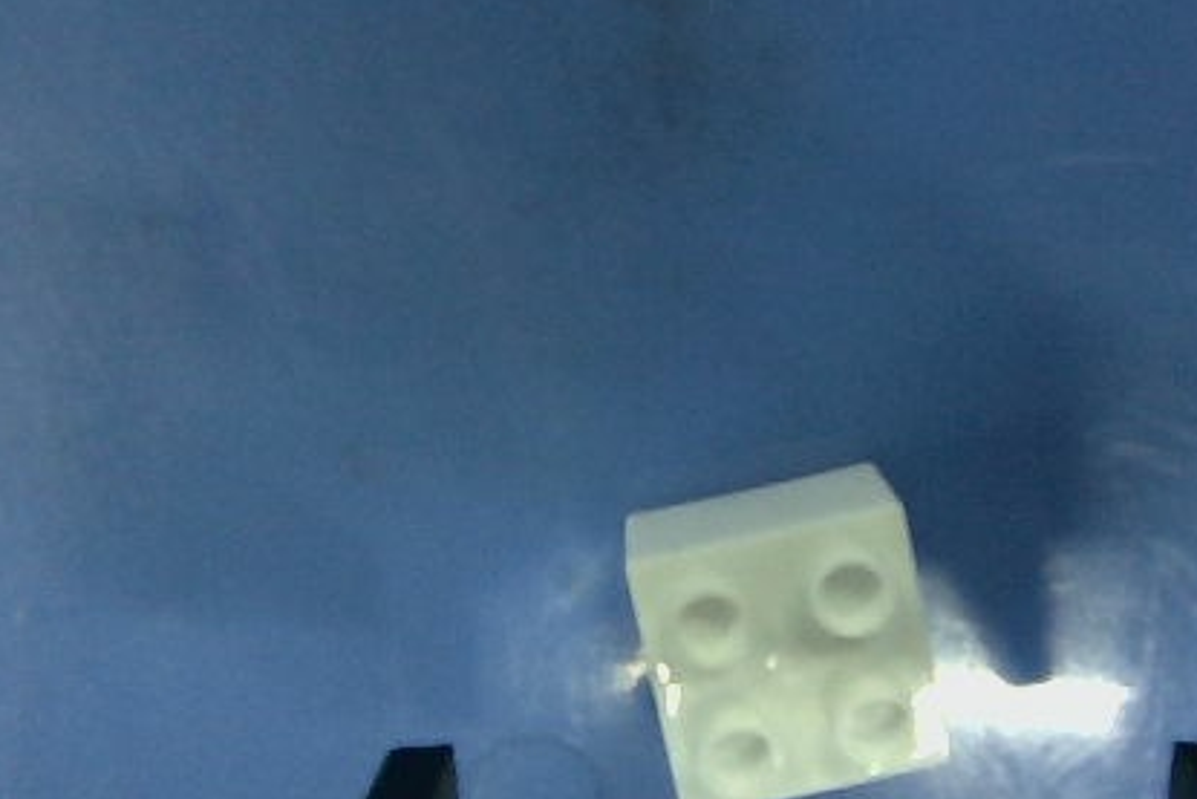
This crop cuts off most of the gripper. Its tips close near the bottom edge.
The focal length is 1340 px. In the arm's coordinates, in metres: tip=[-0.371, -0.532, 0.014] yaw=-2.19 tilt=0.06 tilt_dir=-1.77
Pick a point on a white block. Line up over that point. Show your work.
White block: pixel (791, 641)
Going straight down, the gripper lands at: (820, 779)
Error right in the image ~ -0.004 m
Error up in the image ~ 0.017 m
Image right, in the arm's axes = (cos(yaw), sin(yaw)) = (cos(-2.19), sin(-2.19)) = (-0.580, -0.814)
Image up, in the arm's axes = (-sin(yaw), cos(yaw)) = (0.814, -0.580)
Move = error right * image right + error up * image up = -0.004 * (-0.580, -0.814) + 0.017 * (0.814, -0.580) = (0.016, -0.007) m
Target = tip + move = (-0.371, -0.532) + (0.016, -0.007) = (-0.355, -0.539) m
Distance to move = sqrt(0.016**2 + (-0.007)**2) = 0.017 m
Lined up before moving (within 0.02 m)? 0.017 < 0.02, so yes
